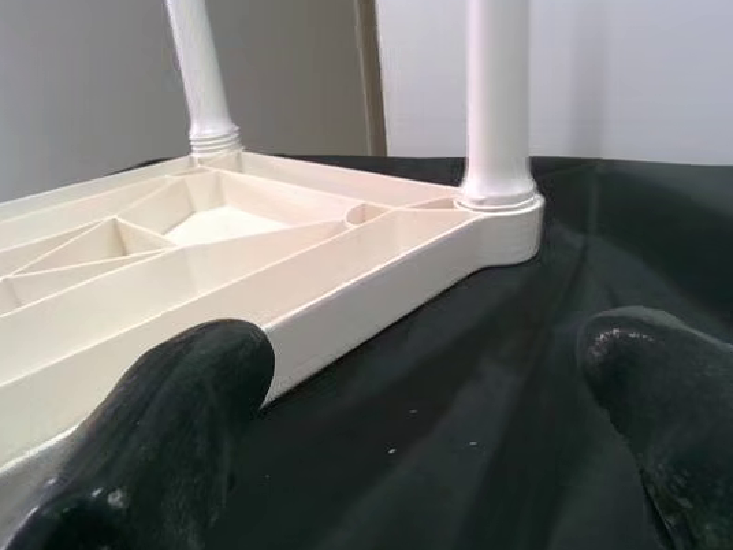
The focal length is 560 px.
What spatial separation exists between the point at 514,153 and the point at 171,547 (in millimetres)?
270

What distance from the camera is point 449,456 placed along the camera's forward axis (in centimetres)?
17.9

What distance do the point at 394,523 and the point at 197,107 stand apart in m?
0.431

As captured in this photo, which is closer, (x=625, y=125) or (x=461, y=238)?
(x=461, y=238)

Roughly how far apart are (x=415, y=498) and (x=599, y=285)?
171 mm

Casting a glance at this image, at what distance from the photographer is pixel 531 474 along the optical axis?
0.556ft

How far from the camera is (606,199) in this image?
0.408m

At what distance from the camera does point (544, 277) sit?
0.986ft

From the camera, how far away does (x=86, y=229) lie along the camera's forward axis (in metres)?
0.348

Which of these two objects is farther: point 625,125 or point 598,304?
point 625,125

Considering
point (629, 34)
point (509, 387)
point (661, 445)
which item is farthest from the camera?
point (629, 34)

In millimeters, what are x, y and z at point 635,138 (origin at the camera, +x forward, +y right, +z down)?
(478, 234, -119)

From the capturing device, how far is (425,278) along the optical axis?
0.889ft

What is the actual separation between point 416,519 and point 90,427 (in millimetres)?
117

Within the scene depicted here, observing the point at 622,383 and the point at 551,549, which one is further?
the point at 551,549

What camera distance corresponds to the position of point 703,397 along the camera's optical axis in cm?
6.9

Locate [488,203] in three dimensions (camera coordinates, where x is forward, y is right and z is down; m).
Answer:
(0.302, 0.067, -0.039)

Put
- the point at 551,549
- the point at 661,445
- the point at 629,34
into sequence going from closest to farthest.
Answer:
the point at 661,445
the point at 551,549
the point at 629,34

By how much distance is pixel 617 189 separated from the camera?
429mm

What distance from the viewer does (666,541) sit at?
140mm

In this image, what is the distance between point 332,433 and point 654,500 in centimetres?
13.1

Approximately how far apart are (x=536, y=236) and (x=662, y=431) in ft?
0.822

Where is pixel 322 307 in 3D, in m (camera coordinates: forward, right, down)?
(0.221, -0.018, 0.013)
